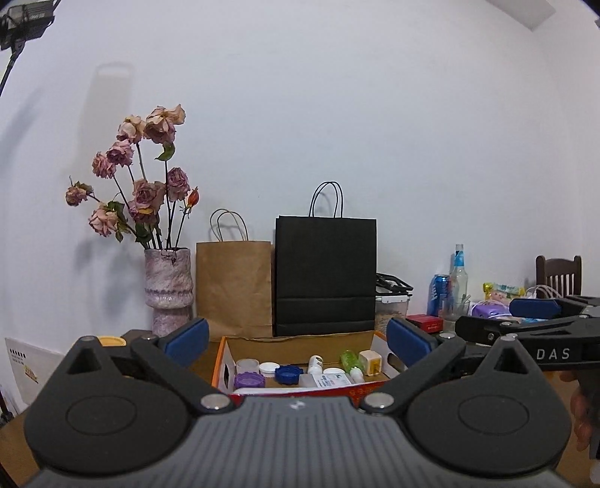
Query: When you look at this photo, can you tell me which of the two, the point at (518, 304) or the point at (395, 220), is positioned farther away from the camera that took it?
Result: point at (395, 220)
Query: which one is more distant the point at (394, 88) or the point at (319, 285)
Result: point at (394, 88)
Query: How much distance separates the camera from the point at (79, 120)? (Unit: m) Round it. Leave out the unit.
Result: 0.68
